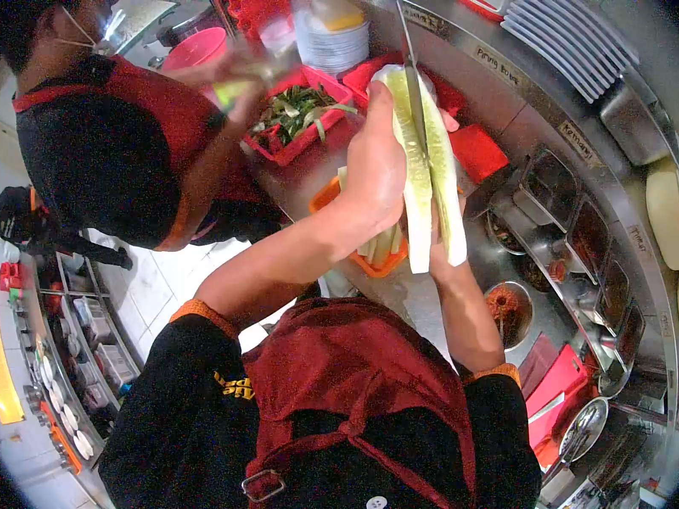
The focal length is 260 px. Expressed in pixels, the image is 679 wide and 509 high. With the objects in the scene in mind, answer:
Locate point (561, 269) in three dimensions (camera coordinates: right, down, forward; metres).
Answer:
(0.541, 0.036, 0.467)

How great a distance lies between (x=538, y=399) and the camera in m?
0.527

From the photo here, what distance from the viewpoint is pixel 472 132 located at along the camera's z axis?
24.76 inches

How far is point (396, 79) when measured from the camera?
0.188 metres

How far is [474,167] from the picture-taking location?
617mm

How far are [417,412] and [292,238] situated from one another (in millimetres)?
196

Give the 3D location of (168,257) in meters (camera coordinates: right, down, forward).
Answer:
(-1.367, 0.021, 1.773)

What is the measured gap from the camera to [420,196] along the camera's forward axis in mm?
229

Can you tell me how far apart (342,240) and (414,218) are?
73 mm

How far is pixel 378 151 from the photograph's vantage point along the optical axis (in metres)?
0.184

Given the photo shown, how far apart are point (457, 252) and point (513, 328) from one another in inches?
19.24

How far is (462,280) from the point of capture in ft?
1.033

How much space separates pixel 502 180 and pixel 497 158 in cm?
6.6

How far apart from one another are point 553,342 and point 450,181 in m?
0.742

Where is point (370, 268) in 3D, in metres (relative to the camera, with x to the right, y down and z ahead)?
(0.068, 0.030, 0.568)

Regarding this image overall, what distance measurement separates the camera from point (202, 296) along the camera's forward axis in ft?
0.937

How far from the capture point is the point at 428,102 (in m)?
0.194
